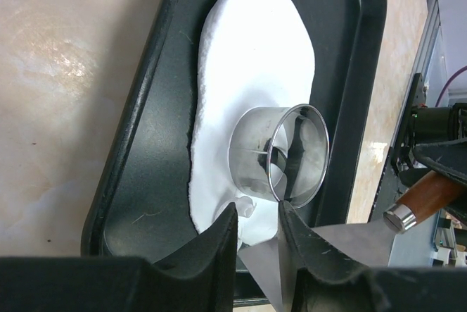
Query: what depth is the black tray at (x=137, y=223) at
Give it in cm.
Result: about 15.8 centimeters
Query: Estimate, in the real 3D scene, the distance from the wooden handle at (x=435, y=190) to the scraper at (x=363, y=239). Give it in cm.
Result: about 6.5 centimeters
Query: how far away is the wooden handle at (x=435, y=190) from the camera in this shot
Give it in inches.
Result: about 8.4 inches
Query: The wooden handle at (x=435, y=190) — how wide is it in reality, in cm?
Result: about 2.3 centimeters
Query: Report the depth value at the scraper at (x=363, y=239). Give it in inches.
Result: about 7.9 inches
